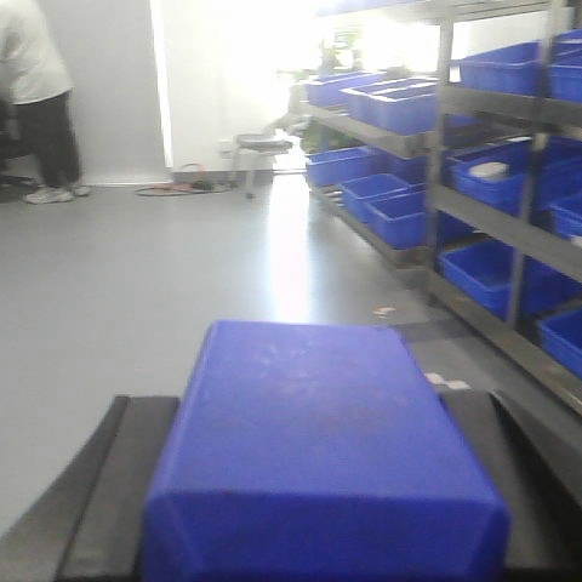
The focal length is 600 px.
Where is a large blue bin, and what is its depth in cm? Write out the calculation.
Pixel: (315, 461)
Edges: (163, 451), (471, 451)
Size in the image = 471 - 163 = 308 px
Real size ≈ 4.0 cm
Depth = focal length × real size / size in the image = 600 × 4.0 / 308 = 7.8 cm
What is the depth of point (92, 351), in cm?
227.6
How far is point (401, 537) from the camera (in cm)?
6.8
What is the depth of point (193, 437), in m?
0.079
